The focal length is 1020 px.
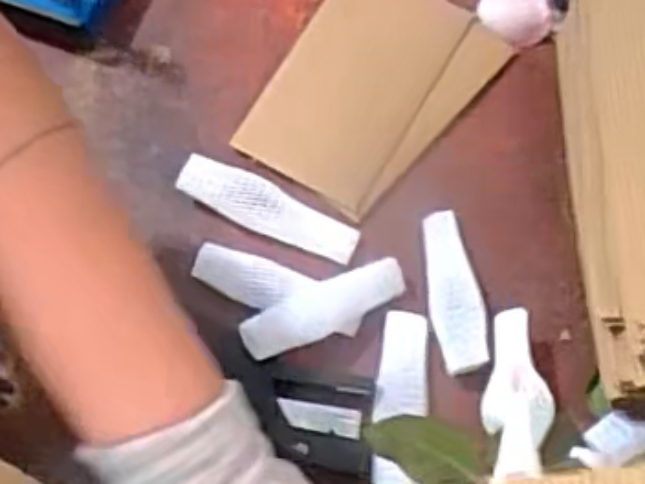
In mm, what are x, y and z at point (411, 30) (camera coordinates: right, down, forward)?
(50, -120, 583)

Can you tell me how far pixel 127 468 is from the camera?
0.335 metres

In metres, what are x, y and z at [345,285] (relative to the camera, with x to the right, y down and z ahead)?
(0.011, 0.022, 0.520)

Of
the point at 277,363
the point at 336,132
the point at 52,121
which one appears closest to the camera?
the point at 52,121

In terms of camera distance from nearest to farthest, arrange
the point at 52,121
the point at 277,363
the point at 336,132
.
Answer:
the point at 52,121 < the point at 277,363 < the point at 336,132

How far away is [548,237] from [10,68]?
0.315 meters

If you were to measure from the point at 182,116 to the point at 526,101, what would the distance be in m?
0.195

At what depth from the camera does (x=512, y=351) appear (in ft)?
1.585

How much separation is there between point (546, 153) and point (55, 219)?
320 mm

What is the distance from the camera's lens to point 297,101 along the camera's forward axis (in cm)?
56.9

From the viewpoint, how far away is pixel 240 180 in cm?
54.4

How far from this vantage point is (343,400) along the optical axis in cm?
49.7

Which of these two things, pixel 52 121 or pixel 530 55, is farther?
pixel 530 55

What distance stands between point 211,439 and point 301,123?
0.263 metres

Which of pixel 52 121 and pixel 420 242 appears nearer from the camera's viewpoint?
pixel 52 121

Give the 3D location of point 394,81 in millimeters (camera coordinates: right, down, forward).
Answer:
(40, -89, 572)

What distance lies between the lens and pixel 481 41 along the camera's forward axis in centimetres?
58.7

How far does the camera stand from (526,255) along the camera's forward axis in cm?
54.7

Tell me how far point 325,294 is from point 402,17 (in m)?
0.175

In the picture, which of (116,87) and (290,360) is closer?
(290,360)

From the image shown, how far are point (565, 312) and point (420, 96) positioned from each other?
0.140 m

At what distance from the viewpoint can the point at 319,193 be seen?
1.809 ft

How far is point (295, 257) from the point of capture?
1.753 feet
